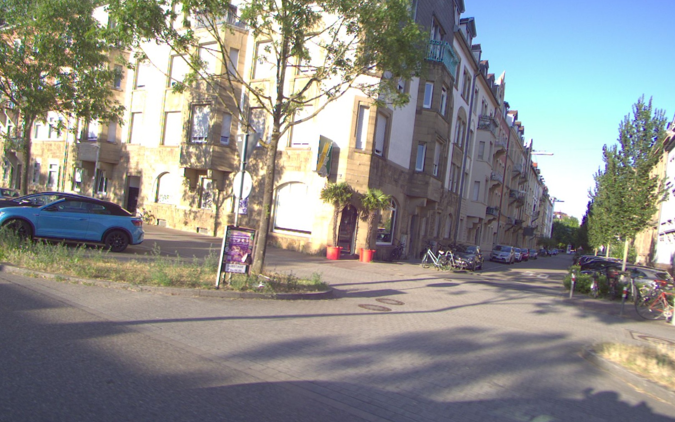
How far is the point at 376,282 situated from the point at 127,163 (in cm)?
2158

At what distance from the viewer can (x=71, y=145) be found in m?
31.4

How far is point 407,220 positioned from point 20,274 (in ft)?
64.1

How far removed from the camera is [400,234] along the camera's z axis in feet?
76.9

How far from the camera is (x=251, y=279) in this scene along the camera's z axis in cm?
849

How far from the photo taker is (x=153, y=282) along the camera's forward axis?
7.64 m

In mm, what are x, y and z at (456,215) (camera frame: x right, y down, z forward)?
(9651, 412, 33644)

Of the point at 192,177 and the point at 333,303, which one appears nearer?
the point at 333,303

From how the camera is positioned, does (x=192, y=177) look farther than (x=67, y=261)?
Yes

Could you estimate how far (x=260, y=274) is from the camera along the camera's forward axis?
10029 mm

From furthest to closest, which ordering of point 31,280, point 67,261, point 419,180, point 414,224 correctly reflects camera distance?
point 414,224
point 419,180
point 67,261
point 31,280

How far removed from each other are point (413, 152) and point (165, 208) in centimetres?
1542

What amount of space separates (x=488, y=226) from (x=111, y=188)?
36.7 metres

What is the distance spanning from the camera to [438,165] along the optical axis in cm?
2571

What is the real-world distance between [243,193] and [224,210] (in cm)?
1491

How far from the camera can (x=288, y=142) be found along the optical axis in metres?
21.0

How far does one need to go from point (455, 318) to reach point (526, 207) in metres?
73.7

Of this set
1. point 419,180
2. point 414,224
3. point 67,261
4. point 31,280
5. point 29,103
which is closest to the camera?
point 31,280

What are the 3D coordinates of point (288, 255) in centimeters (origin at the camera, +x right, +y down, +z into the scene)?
(-226, 195, 1859)

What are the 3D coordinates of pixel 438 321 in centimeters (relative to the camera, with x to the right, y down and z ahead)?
(216, 228, 868)

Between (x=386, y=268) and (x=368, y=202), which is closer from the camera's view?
(x=386, y=268)

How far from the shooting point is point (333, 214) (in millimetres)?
19201

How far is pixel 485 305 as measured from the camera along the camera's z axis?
11.5m
